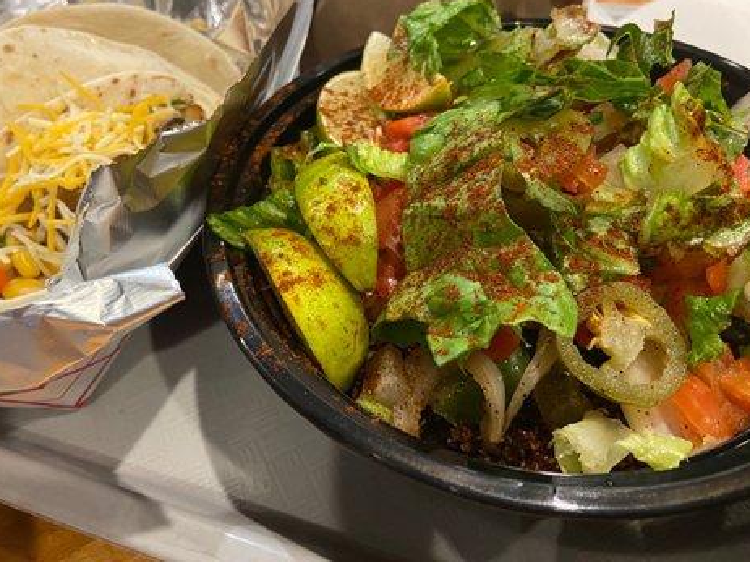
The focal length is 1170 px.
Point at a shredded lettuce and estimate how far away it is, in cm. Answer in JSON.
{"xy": [468, 258], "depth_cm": 35.6}
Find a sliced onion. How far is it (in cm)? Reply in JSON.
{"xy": [532, 374], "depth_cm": 35.2}
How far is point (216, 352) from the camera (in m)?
0.447
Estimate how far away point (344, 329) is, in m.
0.369
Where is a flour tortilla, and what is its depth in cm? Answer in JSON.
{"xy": [146, 38], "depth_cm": 55.1}
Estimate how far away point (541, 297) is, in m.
0.340
